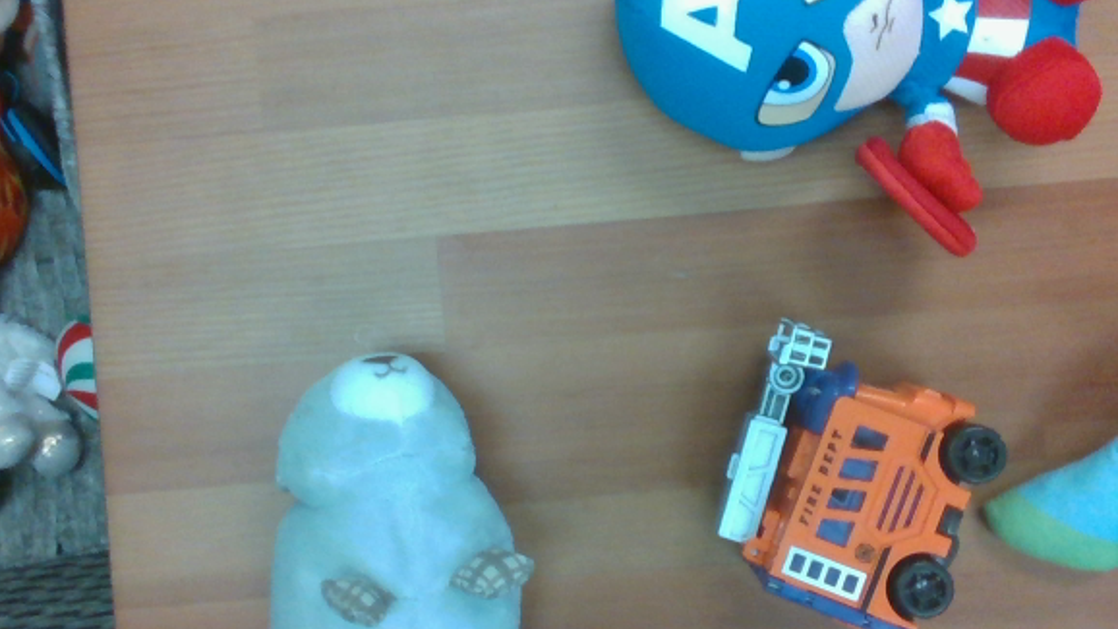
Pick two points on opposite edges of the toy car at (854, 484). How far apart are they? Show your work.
Physical size: about 8.0 cm
Edge pixels: (799, 602), (902, 383)
Apparent size = sqrt((902 - 799)^2 + (602 - 383)^2) = 242 px
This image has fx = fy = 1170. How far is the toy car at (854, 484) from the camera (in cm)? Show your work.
Distance from the camera = focal length * physical size / apparent size = 1170 * 8.0 / 242 = 38.7 cm
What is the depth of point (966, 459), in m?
0.367
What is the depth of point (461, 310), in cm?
41.7
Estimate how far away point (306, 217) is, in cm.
41.8
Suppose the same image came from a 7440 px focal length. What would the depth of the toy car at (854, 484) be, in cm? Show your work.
Distance from the camera = focal length * physical size / apparent size = 7440 * 8.0 / 242 = 246.0 cm
